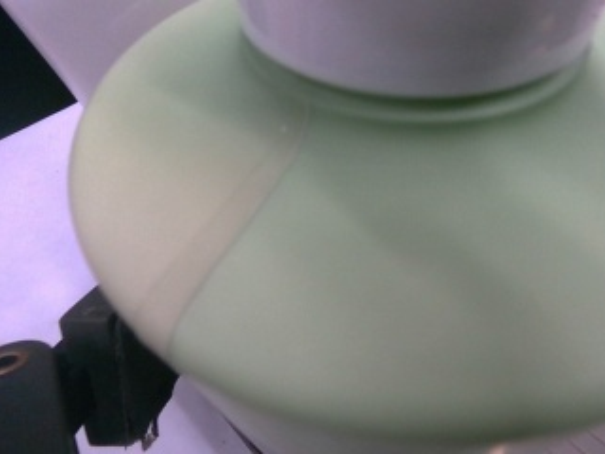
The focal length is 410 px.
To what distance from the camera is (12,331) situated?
0.814ft

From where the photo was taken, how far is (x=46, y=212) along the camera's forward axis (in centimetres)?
30.3

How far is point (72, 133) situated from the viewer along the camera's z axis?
14.04 inches

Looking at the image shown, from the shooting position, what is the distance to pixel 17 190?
0.320 m

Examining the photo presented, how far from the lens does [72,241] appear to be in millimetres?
284

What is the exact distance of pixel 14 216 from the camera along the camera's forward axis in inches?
11.96

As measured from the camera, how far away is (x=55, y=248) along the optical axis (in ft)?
0.927

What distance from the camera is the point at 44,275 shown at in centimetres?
27.0
